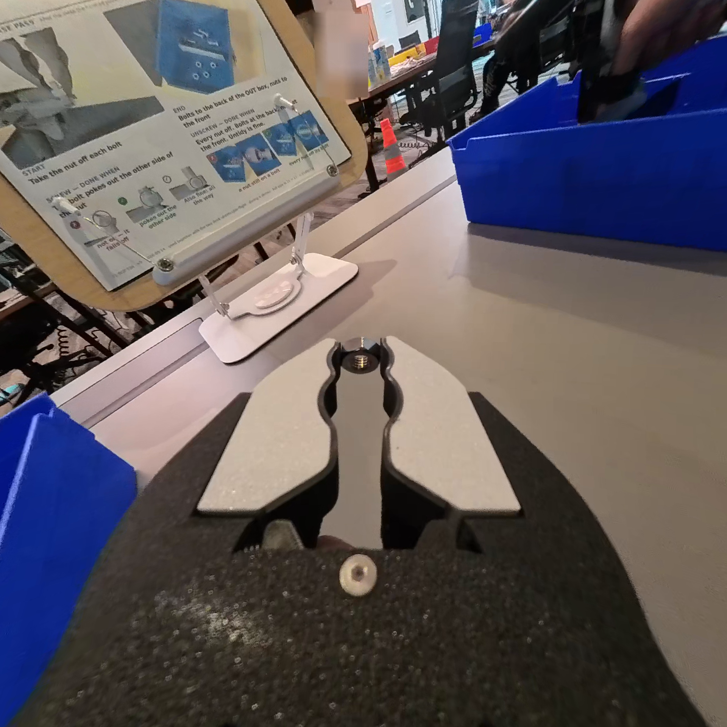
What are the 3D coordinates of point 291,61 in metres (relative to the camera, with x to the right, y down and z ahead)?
(-0.077, -0.324, 0.326)

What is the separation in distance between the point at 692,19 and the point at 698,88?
3.18 inches

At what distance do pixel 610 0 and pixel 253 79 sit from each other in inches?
13.34

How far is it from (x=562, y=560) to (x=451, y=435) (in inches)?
1.28

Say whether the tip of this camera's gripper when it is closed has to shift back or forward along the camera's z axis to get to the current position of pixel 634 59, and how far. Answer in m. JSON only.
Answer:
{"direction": "forward", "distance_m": 0.146}

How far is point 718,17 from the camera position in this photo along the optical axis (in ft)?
0.88

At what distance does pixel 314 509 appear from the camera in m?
0.07

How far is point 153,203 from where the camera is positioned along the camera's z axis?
0.28m

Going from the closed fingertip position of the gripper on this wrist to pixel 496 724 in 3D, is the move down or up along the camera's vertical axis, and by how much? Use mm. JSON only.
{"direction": "down", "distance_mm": 52}

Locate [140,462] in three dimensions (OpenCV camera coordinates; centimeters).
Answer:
(-22.2, 9.9, 30.4)

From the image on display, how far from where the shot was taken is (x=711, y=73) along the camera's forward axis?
309 mm

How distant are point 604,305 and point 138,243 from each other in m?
0.40

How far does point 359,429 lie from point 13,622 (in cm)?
19.1

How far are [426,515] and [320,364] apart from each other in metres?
0.06

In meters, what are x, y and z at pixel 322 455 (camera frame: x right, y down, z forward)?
(-0.010, 0.022, 0.074)

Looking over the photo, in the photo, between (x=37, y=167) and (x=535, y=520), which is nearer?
(x=535, y=520)

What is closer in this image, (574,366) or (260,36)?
(574,366)

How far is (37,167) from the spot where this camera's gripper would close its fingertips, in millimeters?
320

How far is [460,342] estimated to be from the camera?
0.27 metres

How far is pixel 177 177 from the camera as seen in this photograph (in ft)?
0.93

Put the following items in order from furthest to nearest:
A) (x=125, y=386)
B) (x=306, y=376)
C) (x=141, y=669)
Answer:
(x=125, y=386)
(x=306, y=376)
(x=141, y=669)

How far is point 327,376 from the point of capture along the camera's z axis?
0.10 metres

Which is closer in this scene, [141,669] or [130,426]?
[141,669]

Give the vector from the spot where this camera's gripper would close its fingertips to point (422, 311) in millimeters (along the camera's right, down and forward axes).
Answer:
(64, -45, 179)

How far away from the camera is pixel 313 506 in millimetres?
70

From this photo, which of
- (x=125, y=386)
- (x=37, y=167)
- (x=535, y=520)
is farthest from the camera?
(x=125, y=386)

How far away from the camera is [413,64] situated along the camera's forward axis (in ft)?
7.44
